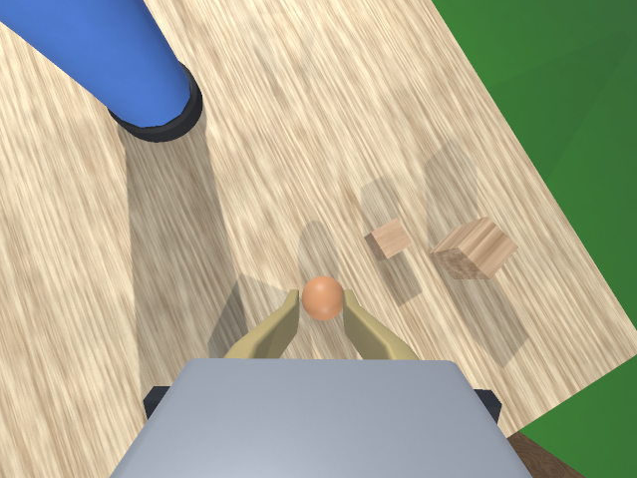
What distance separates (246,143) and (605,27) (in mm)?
2199

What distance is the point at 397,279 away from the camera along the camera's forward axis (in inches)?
10.41

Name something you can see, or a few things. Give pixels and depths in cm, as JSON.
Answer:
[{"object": "ball", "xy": [322, 297], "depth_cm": 21.8}, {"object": "block", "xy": [388, 239], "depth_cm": 24.1}]

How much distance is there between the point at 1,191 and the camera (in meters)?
0.25

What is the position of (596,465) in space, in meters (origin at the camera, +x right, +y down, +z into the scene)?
(1.103, 0.898, 1.024)

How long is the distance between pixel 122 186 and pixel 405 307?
312mm

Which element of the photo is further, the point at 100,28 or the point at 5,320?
the point at 5,320

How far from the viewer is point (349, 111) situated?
0.957ft

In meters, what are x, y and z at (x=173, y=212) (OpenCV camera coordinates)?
(-0.146, -0.027, 0.262)

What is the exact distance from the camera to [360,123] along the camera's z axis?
0.29 m

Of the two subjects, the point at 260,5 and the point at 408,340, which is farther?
the point at 260,5

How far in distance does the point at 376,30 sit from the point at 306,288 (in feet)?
1.04

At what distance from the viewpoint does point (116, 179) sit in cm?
26.3

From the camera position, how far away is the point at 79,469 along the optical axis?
22.2cm

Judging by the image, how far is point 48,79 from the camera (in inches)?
10.86

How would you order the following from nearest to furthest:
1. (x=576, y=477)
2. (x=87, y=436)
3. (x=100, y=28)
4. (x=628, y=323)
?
(x=100, y=28), (x=87, y=436), (x=628, y=323), (x=576, y=477)

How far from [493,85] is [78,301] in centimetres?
171.2

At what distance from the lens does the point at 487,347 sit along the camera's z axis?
259 millimetres
